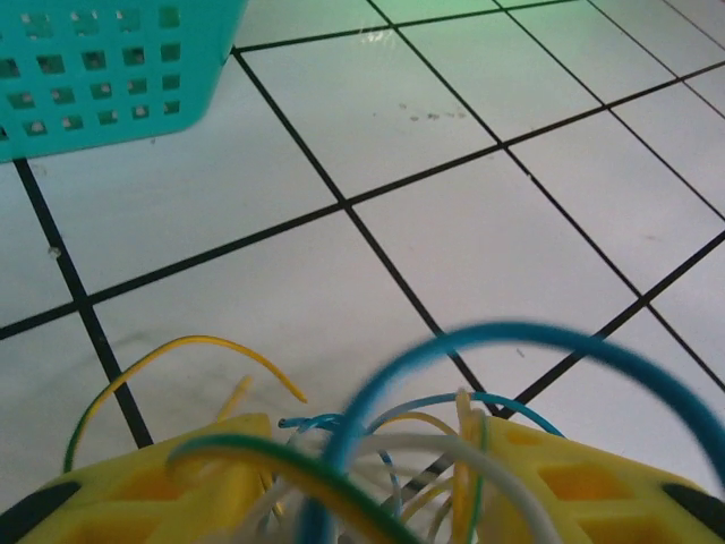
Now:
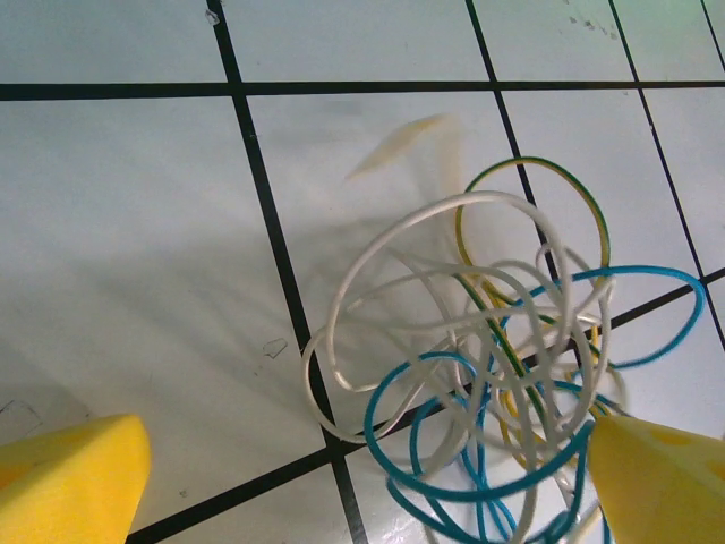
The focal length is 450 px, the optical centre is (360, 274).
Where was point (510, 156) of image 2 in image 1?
[375, 261]
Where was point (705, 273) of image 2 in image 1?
[643, 292]
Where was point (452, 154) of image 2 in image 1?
[311, 282]
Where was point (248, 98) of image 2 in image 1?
[95, 306]
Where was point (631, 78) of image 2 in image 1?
[493, 142]
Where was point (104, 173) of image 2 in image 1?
out of view
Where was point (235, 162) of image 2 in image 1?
[87, 369]
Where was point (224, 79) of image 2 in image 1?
[70, 299]
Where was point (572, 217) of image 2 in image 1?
[462, 292]
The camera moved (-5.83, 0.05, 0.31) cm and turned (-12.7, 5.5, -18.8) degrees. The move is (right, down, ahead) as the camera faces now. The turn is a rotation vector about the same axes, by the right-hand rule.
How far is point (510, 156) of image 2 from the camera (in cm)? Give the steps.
In image 1: (375, 261)
Lens distortion: small
Without the rotation = (375, 261) rotated by (12.7, -5.5, 18.8) degrees = (352, 159)
Disparity in x = 352 - 510 = -158 px
Pixels from centre = 352 - 360 = -8 px
Depth = (focal length * move right - pixels from centre * move ahead) / disparity = (450 * (-5.83) - (-8) * 0.31) / (-158) = (-2623.5 - (-2.48)) / (-158) = -2621.02 / (-158) = 16.6 cm
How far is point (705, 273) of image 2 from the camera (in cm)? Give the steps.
In image 1: (643, 292)
Lens distortion: small
Without the rotation = (643, 292) rotated by (12.7, -5.5, 18.8) degrees = (581, 274)
Disparity in x = 581 - 705 = -124 px
Pixels from centre = 581 - 360 = 221 px
Depth = (focal length * move right - pixels from centre * move ahead) / disparity = (450 * (-5.83) - 221 * 0.31) / (-124) = (-2623.5 - 68.51) / (-124) = -2692.01 / (-124) = 21.7 cm
